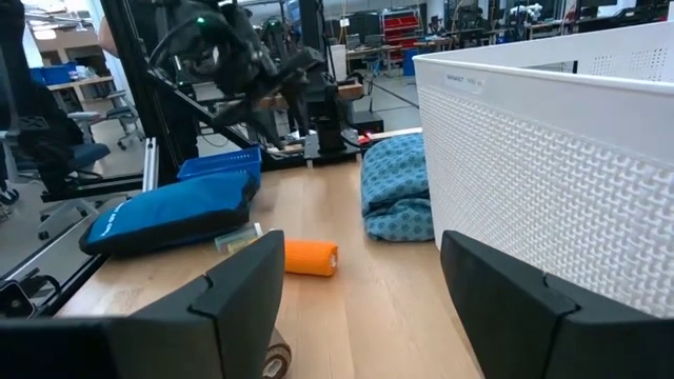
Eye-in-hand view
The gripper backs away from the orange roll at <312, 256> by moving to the right.
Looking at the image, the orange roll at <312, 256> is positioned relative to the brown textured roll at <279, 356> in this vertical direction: up.
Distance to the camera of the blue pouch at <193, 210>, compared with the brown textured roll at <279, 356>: farther.
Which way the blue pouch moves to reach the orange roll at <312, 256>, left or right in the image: right.
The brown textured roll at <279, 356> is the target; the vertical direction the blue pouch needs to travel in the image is down.
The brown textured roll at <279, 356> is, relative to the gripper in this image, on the left.
